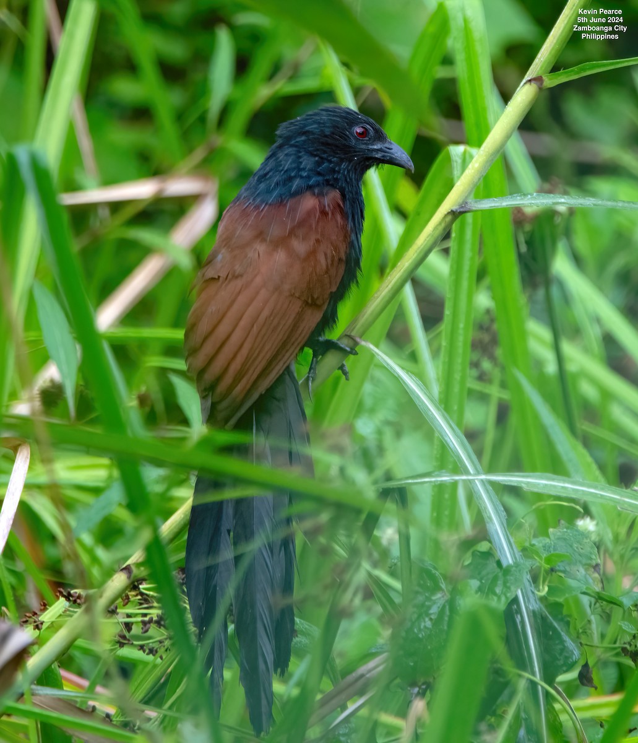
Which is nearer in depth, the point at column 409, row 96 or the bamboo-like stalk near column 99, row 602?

Looks like the point at column 409, row 96.

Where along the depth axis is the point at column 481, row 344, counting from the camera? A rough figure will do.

The camera is 104 cm from the point at column 481, row 344.

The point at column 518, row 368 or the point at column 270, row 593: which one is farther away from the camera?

The point at column 518, row 368 is the farther one.

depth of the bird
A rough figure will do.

Estimated at 78 cm.

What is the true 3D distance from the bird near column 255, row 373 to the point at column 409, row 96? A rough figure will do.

It comes to 39 cm.

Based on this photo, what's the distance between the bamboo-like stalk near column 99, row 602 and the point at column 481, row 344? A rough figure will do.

About 52 cm apart.

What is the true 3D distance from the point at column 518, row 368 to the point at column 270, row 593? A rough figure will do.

Around 29 cm.

